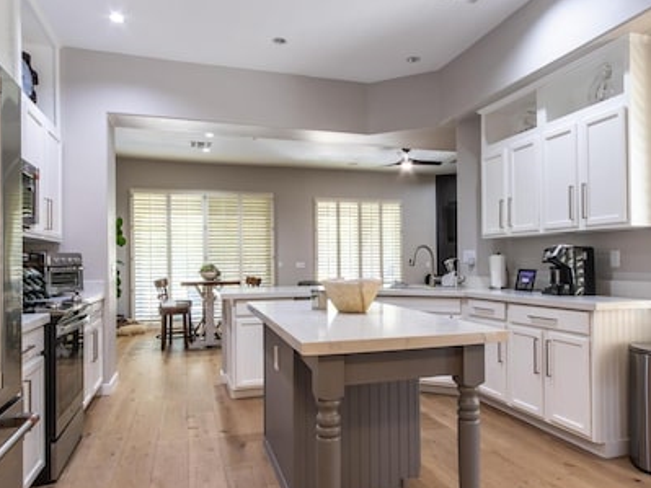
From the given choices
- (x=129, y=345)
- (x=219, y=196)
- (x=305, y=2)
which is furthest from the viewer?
(x=219, y=196)

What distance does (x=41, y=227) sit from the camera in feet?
11.7

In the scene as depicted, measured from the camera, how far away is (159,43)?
4.21 metres

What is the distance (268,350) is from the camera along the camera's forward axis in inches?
112

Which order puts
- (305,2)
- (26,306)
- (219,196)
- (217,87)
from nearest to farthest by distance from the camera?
1. (26,306)
2. (305,2)
3. (217,87)
4. (219,196)

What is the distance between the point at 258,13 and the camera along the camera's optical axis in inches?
146

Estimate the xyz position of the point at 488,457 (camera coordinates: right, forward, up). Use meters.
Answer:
(0.95, 2.78, -1.25)

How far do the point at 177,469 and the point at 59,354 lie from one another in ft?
2.96

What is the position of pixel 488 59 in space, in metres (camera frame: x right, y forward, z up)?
(1.33, 3.95, 1.50)

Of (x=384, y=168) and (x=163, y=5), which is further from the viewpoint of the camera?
(x=384, y=168)

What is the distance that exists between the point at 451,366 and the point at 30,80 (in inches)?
139

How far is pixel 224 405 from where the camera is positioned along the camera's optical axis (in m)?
4.01

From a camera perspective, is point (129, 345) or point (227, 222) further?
point (227, 222)

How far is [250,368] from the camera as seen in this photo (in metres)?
4.16

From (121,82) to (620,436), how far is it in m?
4.62

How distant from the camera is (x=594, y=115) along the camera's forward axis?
10.0ft

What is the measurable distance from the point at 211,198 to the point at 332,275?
2589 millimetres

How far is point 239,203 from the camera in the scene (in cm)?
886

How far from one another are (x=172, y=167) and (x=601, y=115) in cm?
708

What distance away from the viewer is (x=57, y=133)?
4.09 metres

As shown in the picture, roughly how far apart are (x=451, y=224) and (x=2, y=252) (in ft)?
28.3

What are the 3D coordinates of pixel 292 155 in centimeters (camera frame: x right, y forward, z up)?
(-51, 804, 142)

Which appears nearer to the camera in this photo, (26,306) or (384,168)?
(26,306)
